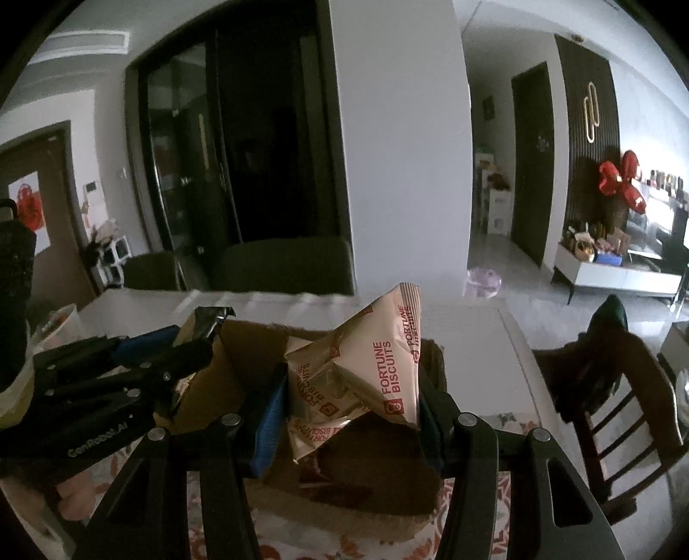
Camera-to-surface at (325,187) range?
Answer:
1.33 m
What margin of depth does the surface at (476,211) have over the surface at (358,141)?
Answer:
2.05 m
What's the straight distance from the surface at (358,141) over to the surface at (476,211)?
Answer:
2.66 m
